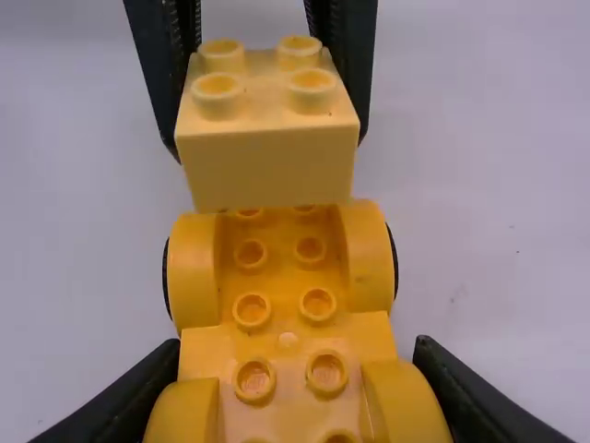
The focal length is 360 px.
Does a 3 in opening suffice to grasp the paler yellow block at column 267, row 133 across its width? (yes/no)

yes

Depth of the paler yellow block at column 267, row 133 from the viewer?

2.5 in

